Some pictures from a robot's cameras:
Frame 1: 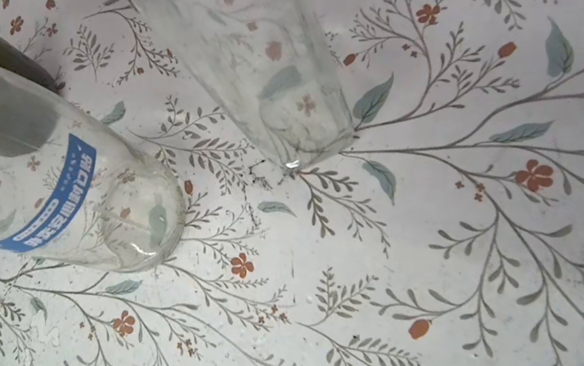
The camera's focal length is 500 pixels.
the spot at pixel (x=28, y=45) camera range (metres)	0.40
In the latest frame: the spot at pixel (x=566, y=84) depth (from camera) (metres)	0.30
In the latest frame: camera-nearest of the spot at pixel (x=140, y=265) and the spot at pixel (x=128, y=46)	spot at pixel (x=140, y=265)
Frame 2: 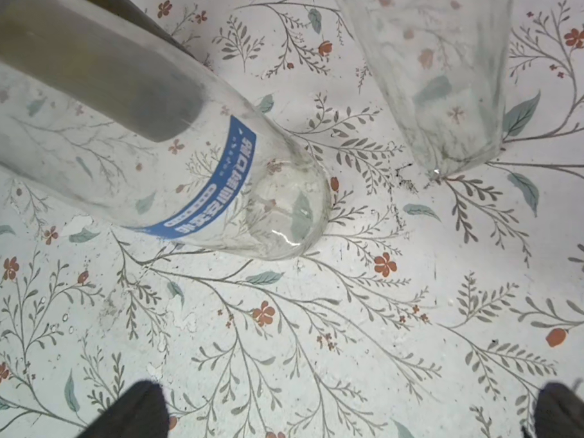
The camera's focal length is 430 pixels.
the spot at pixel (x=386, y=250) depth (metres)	0.28
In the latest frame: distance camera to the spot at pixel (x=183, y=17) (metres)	0.39
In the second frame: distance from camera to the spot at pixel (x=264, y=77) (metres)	0.34
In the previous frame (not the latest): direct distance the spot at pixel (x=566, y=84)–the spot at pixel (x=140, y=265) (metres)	0.26
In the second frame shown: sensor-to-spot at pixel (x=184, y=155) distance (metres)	0.18
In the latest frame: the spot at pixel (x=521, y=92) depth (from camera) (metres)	0.26
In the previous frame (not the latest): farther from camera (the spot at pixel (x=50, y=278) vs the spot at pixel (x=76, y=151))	spot at pixel (x=50, y=278)
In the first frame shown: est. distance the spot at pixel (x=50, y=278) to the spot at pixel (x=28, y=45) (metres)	0.20
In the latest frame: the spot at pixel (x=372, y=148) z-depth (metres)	0.29
